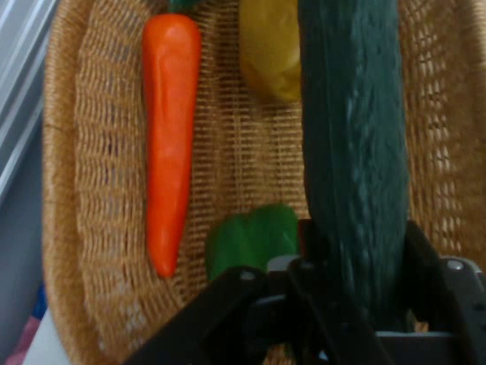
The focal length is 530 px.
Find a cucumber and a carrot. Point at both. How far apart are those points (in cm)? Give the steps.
Cucumber: at (354, 148), depth ~ 14.7 cm
Carrot: at (170, 36), depth ~ 34.9 cm
Gap across the image ~ 11.6 cm
Depth gap = 34.9 - 14.7 = 20.2 cm
Distance = sqrt(gap across the image**2 + depth gap**2) = sqrt(11.6**2 + 20.2**2) = 23.3 cm
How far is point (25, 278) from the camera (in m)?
0.39
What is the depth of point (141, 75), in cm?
37.9
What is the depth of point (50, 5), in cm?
38.4
